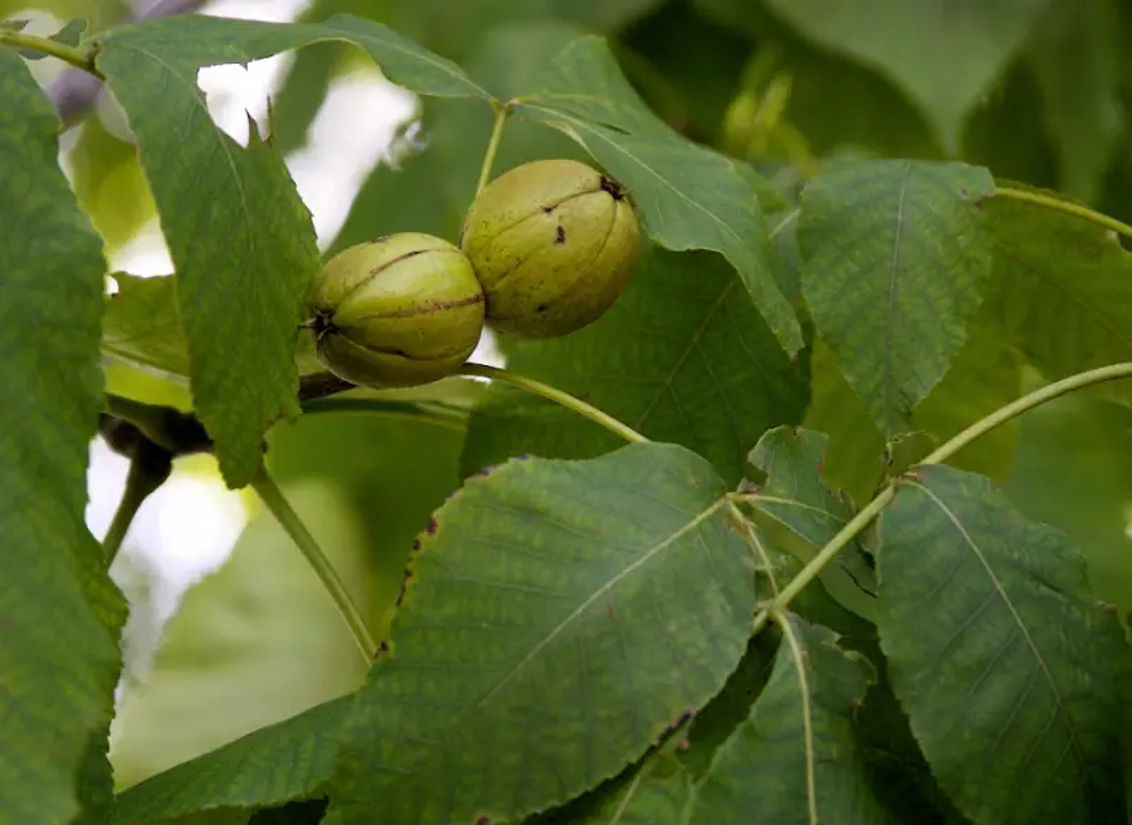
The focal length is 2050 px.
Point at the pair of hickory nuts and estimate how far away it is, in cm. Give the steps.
Location: (481, 279)
Edges: (314, 344), (634, 214)
Span in pixels = √((634 − 314)² + (344 − 214)²) = 345 px
Real span ≈ 6.6 cm
Depth = focal length × real span / span in pixels = 2050 × 6.6 / 345 = 39.2 cm
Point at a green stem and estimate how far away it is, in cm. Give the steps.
Location: (316, 561)
Edges: (259, 471), (375, 654)
Span in pixels = √((375 − 259)² + (654 − 471)²) = 217 px
Real span ≈ 4.5 cm
Depth = focal length × real span / span in pixels = 2050 × 4.5 / 217 = 42.5 cm
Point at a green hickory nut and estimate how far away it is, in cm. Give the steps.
Location: (551, 246)
Edges: (507, 331), (590, 167)
Span in pixels = √((590 − 507)² + (331 − 167)²) = 184 px
Real span ≈ 3.5 cm
Depth = focal length × real span / span in pixels = 2050 × 3.5 / 184 = 39.0 cm
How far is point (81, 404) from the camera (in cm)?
32.2
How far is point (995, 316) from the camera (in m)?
0.460
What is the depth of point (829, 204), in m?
0.410
